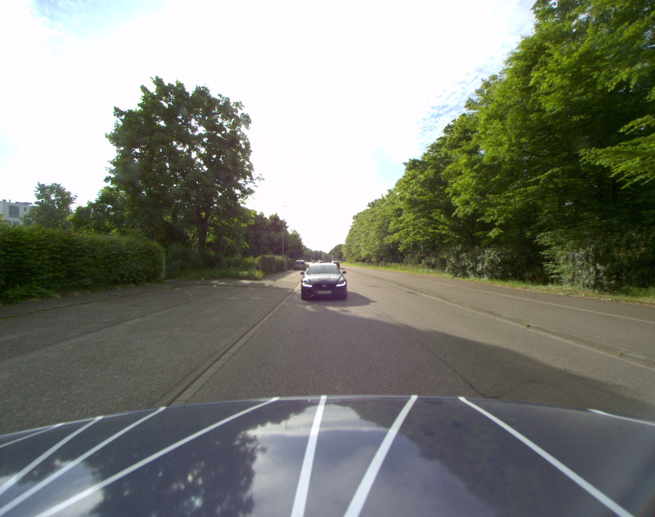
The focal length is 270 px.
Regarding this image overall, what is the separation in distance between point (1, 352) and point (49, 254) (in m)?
5.59

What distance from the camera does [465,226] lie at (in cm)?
2298

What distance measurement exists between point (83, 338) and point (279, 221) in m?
65.5

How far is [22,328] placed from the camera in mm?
5779

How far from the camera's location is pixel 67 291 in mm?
9047

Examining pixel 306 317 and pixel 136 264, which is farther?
pixel 136 264

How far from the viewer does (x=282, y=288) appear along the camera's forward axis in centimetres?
1583

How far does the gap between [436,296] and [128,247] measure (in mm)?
14842

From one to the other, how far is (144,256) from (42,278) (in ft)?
15.2

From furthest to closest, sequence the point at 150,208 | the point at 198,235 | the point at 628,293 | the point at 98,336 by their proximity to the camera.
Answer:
the point at 198,235
the point at 150,208
the point at 628,293
the point at 98,336

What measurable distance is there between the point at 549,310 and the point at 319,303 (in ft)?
26.9

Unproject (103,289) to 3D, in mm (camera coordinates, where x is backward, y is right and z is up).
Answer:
(-10565, -8954, -1259)

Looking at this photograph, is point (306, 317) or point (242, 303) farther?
point (242, 303)

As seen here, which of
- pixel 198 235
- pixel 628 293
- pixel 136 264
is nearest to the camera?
pixel 628 293

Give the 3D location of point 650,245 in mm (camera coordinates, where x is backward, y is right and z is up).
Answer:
(-9289, 10999, 441)

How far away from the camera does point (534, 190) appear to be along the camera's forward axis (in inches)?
455

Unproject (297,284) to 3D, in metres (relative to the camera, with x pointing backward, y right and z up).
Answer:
(-18.74, -2.11, -1.85)

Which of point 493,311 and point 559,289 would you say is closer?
point 493,311

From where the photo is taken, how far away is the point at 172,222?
2075cm

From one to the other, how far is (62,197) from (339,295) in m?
93.8

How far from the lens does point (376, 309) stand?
33.5 feet

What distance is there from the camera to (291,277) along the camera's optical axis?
24.5 metres

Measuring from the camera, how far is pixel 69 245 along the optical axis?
914 cm
